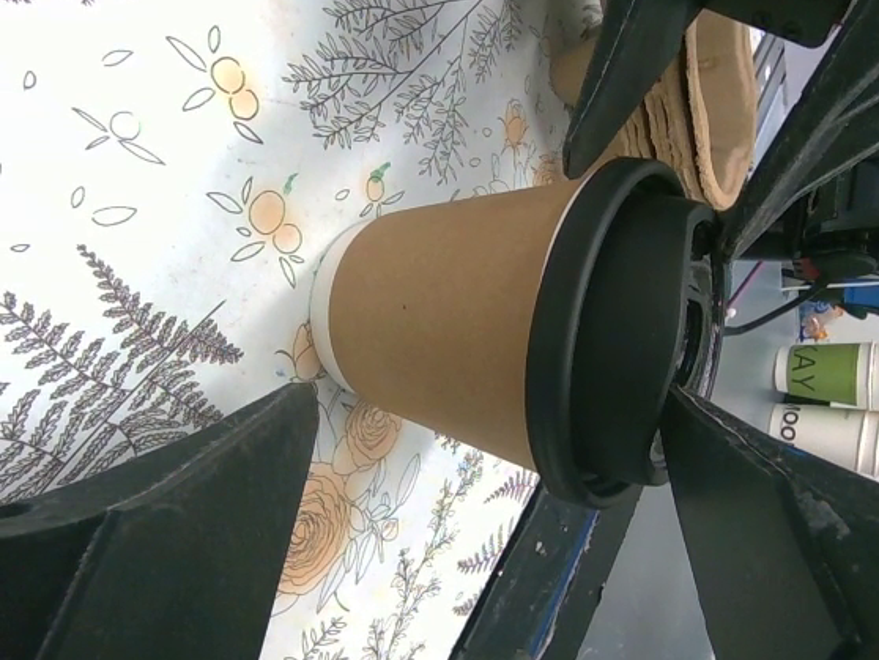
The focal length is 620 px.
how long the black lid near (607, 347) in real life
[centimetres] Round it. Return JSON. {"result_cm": 8}
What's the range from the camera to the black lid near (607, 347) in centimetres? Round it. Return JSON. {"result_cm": 13}
